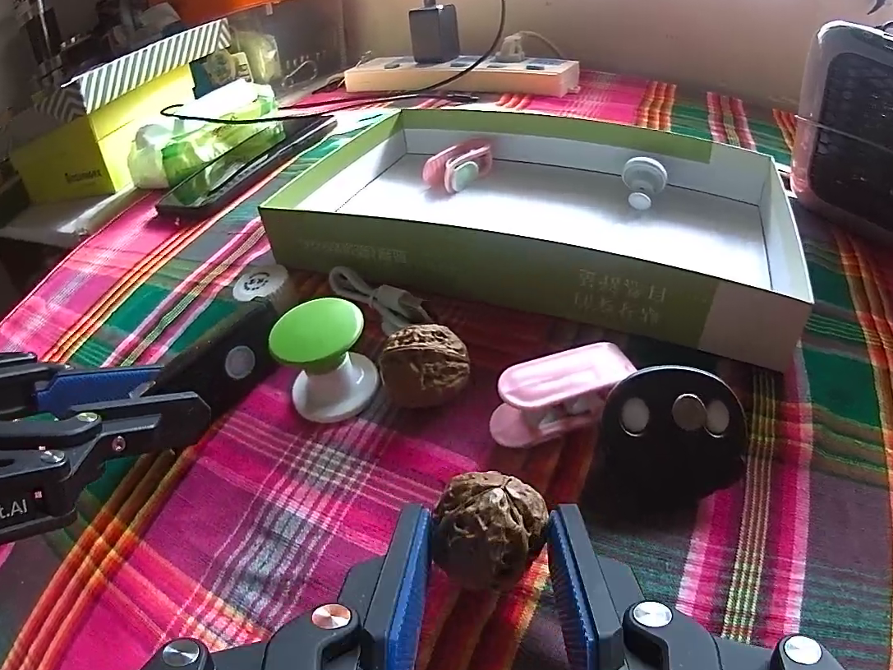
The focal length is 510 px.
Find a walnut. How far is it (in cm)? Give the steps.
Position in the image: (489, 536)
Edge pixels: (456, 581), (517, 479)
Size in the image = sqrt((517 - 456)^2 + (581 - 479)^2) = 119 px
True size: about 2.8 cm
Distance from the camera = focal length * true size / size in the image = 510 * 2.8 / 119 = 12.0 cm
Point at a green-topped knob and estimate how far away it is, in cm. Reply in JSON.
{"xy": [316, 335], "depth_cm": 16.0}
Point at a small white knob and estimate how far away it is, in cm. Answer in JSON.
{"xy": [645, 178], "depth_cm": 25.3}
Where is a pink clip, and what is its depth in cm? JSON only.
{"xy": [455, 158], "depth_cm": 28.4}
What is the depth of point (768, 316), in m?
0.161
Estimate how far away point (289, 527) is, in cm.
14.6
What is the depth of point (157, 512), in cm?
15.0
